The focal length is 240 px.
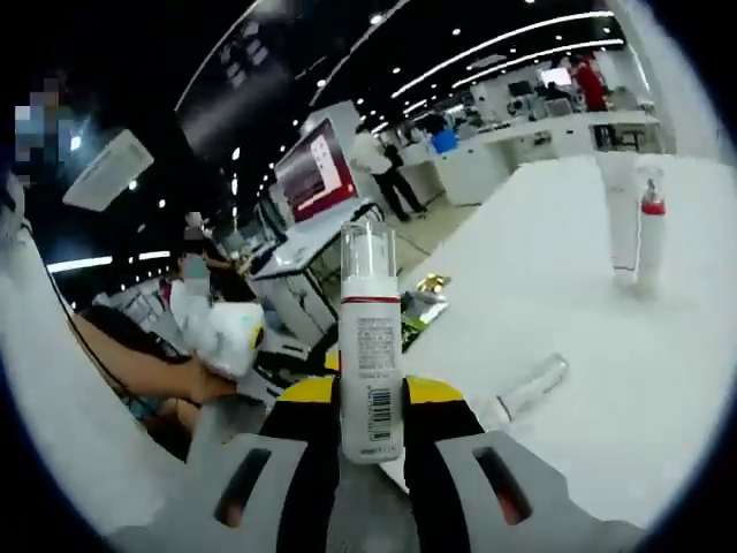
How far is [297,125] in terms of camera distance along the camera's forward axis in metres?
4.30

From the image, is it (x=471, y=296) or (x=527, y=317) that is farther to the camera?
(x=471, y=296)

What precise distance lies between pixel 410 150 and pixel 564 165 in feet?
9.50

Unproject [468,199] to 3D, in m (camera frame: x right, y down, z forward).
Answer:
(1.242, -0.928, 2.848)

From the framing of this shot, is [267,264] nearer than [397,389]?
No

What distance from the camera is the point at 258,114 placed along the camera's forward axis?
0.50 meters

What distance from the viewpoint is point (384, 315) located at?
0.354 feet

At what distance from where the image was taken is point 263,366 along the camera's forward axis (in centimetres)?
25.6

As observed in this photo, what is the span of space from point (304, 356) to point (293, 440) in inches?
8.68

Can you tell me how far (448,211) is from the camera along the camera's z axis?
3159 millimetres

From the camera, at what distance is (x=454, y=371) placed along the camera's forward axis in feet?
0.94

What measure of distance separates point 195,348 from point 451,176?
3.14m

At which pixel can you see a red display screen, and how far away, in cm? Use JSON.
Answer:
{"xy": [313, 173], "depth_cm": 63.4}

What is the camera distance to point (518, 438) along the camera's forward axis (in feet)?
0.54

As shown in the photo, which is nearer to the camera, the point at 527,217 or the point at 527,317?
the point at 527,317

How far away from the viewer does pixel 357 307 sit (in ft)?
0.35

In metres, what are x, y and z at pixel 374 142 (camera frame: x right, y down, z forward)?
(0.058, -1.884, 3.175)

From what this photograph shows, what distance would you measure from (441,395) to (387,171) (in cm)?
360.0
